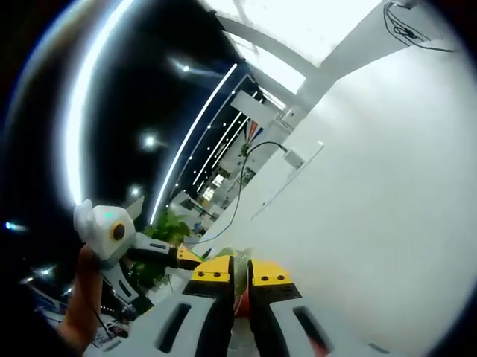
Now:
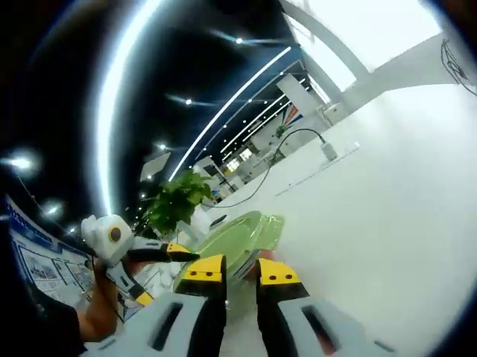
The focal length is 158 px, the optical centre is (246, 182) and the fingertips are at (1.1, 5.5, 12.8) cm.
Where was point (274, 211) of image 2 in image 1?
[254, 236]
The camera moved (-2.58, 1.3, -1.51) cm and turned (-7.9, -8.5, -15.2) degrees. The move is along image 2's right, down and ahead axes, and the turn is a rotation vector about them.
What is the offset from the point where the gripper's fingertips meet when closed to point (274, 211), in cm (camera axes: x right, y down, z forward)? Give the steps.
In image 1: (254, 236)
Lens distortion: small
With the camera's turn undone = (254, 236) rotated by (7.9, 8.5, 15.2) degrees = (265, 217)
Disparity in x = 265 - 274 = -9 px, too small to triangulate
Depth ≈ 38.5 cm
Right of the camera ≈ 6.9 cm
Down from the camera ≈ 7.2 cm
From the fingertips = (right, down, depth) - fingertips = (6.9, 7.2, 38.5) - (1.1, 5.5, 12.8) = (5.8, 1.7, 25.7) cm
Between the fingers? no
